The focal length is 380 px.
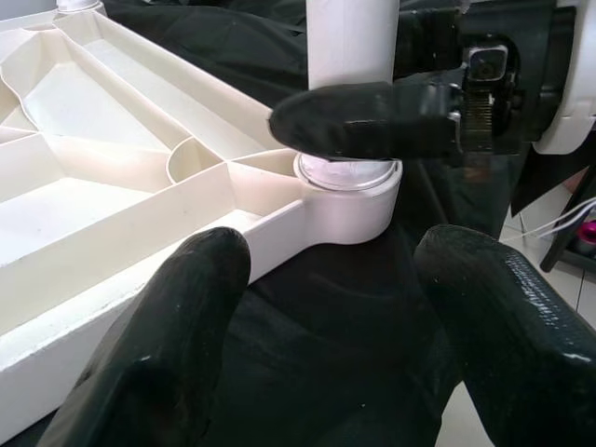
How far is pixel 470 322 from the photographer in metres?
0.071

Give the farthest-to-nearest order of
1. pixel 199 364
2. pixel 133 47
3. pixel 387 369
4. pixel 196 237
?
pixel 133 47 > pixel 387 369 > pixel 196 237 > pixel 199 364

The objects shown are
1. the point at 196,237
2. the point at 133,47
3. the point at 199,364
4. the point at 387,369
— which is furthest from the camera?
the point at 133,47

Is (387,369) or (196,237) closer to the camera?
(196,237)

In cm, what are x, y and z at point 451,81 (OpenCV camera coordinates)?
(4.5, -4.2, 11.6)

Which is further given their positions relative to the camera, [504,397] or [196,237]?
[196,237]

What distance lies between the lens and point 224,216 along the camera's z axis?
7.35 inches

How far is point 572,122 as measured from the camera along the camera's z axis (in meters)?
0.113

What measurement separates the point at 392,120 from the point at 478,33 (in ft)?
0.116

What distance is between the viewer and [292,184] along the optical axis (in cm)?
16.4

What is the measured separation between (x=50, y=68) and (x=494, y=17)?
0.352 m

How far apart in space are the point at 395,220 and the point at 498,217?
0.065 meters

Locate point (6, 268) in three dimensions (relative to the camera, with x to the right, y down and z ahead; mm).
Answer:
(-103, 17, 130)

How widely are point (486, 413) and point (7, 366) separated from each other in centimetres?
11.5

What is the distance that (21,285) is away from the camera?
137 mm

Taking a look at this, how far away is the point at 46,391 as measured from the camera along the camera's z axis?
0.112 m

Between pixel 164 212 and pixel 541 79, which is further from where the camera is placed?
pixel 164 212

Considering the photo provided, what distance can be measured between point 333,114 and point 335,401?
0.311 ft

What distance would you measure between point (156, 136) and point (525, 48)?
20.1cm

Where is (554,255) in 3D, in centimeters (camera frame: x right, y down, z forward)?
(57.7, 8.3, 87.0)

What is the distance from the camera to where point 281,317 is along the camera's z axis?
0.149 meters

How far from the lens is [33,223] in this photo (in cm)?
18.7

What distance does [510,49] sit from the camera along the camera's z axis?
0.110 metres
